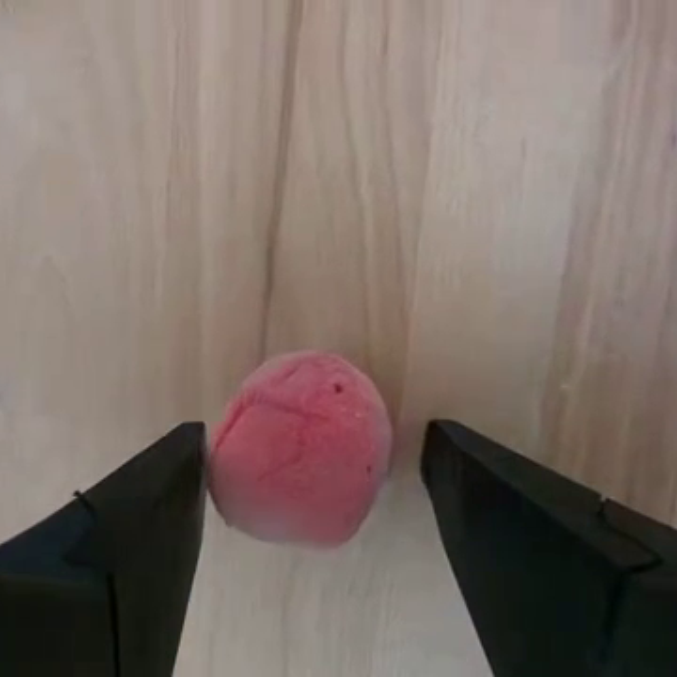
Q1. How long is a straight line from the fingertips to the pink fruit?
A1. 1.6cm

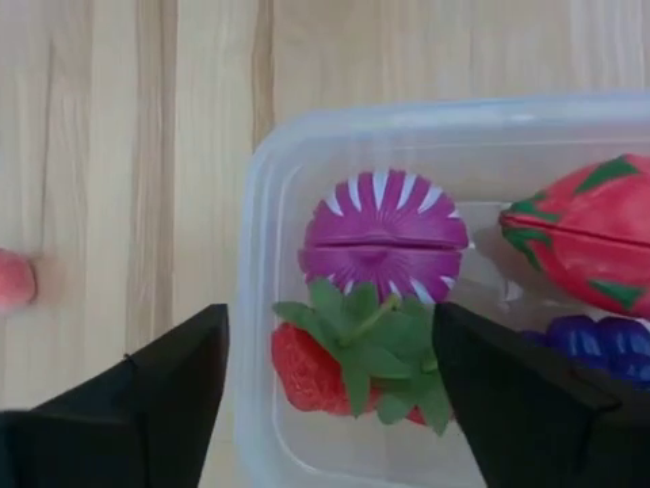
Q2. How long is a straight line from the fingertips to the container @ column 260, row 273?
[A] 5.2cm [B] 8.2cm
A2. [B]

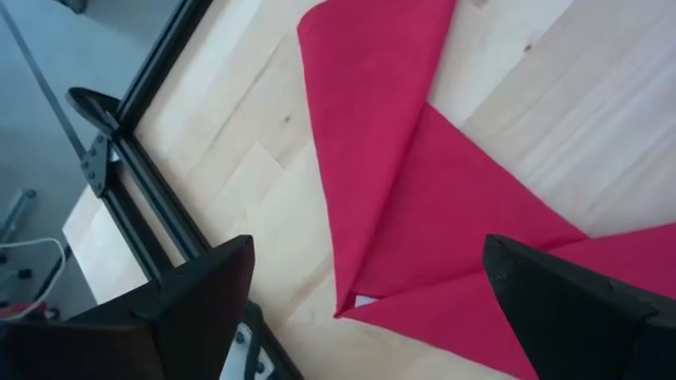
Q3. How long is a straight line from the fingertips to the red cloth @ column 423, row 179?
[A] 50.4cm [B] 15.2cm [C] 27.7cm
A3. [B]

